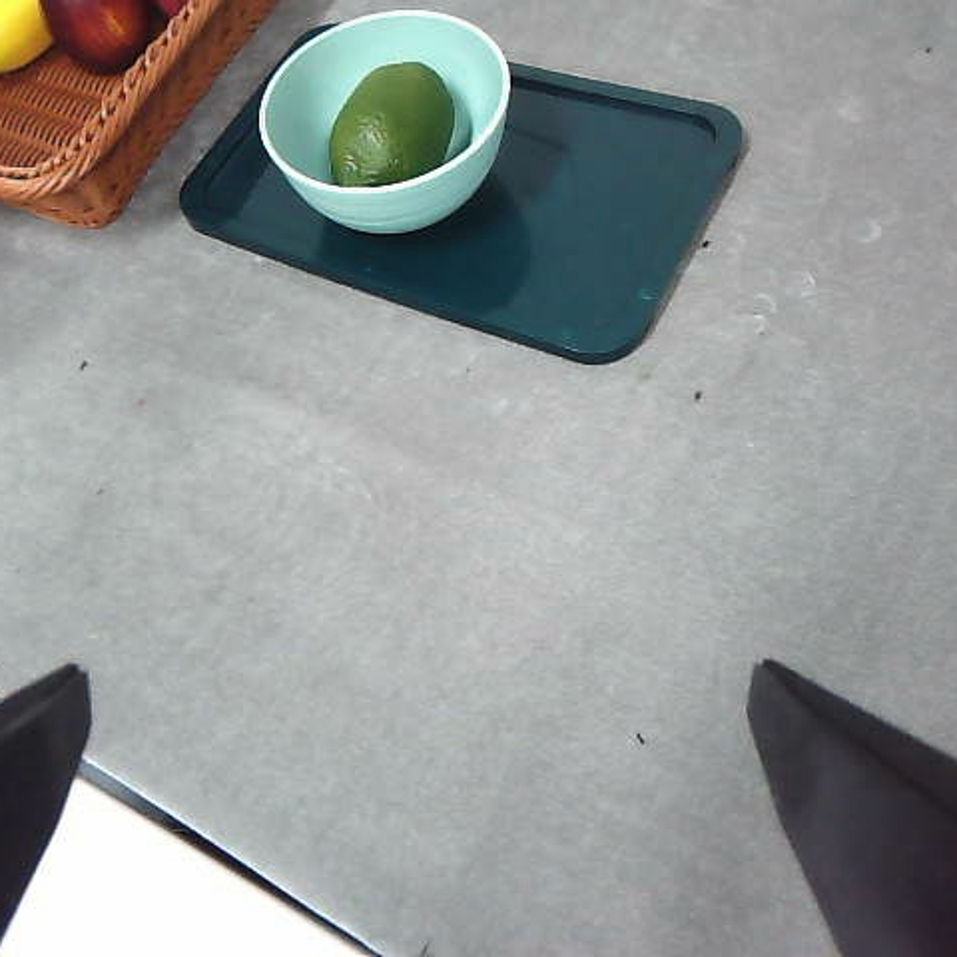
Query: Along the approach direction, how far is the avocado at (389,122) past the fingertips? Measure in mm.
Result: Approx. 347 millimetres
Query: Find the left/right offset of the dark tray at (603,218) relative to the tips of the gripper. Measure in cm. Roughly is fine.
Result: Right 9 centimetres
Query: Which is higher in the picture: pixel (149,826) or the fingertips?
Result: The fingertips
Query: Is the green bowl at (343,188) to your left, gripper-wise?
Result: Yep
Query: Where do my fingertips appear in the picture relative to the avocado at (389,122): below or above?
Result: Below
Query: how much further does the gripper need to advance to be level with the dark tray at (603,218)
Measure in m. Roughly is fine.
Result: Approx. 0.36 metres
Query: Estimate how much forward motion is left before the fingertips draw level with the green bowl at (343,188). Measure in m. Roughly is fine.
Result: Approx. 0.32 metres
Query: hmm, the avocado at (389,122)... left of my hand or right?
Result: Left
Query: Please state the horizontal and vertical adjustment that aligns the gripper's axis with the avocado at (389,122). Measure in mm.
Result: Left 14 millimetres / up 74 millimetres
